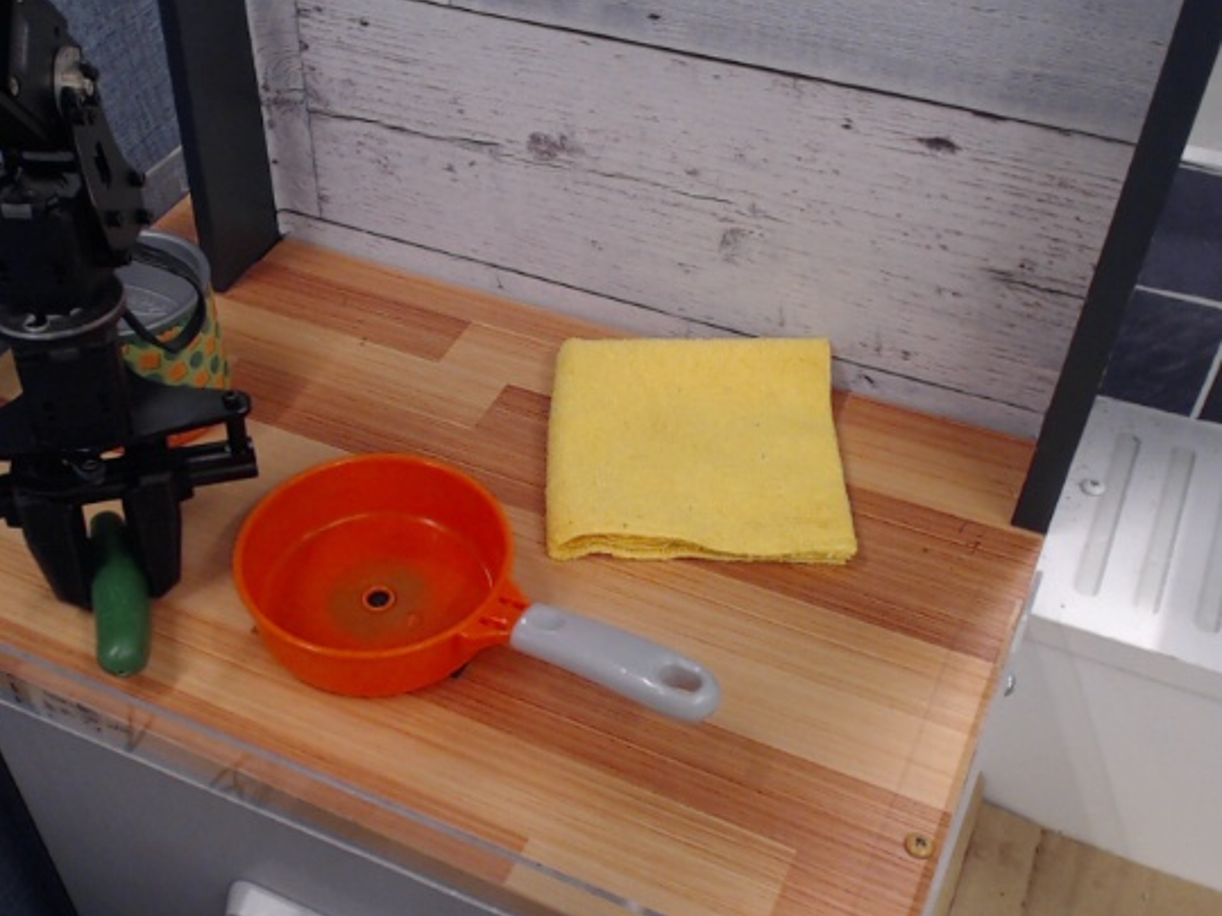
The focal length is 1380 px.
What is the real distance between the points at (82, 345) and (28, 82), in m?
0.089
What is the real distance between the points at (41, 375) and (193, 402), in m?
0.052
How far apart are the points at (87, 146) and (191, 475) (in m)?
0.119
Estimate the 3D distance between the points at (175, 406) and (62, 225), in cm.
7.8
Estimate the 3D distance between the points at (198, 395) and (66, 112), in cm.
11.1
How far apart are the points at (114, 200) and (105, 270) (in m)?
0.025
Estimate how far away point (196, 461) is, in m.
0.448
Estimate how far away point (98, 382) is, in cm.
41.3
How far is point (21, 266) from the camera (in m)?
0.387
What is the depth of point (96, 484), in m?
0.443
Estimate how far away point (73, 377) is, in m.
0.410
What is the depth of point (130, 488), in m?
0.447
